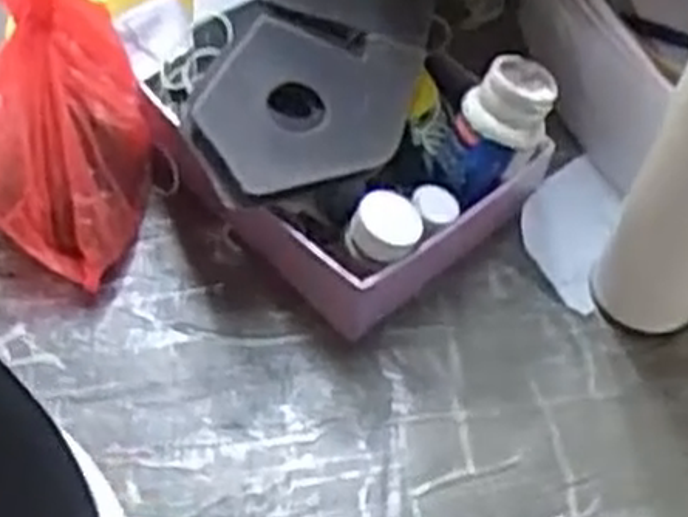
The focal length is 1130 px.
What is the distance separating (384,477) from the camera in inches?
24.06

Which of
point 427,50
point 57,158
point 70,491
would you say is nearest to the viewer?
point 70,491

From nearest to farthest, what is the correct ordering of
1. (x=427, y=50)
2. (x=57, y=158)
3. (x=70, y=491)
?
(x=70, y=491) < (x=57, y=158) < (x=427, y=50)

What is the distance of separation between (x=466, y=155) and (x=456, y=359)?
0.118m

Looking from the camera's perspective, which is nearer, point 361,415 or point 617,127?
point 361,415

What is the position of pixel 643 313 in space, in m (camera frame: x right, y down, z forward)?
(0.179, 0.032, 0.680)

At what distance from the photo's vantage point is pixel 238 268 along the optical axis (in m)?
0.675

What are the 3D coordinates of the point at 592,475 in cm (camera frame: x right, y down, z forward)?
(13.5, 11.8, 62.4)

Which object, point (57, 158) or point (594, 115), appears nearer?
point (57, 158)

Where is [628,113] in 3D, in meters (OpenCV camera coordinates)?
(0.178, -0.091, 0.706)

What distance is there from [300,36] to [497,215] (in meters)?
0.164

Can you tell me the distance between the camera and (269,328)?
2.174 feet

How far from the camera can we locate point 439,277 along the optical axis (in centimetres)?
70.2

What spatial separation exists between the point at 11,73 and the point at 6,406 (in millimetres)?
410

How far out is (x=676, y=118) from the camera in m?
0.579

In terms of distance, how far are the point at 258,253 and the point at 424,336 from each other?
0.110 meters

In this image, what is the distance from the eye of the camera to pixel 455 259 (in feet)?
2.320

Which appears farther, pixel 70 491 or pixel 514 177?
pixel 514 177

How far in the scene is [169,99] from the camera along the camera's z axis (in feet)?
2.193

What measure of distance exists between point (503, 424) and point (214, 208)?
0.212 metres

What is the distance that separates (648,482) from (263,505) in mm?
211

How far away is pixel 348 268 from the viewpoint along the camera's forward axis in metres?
0.626

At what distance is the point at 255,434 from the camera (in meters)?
0.621
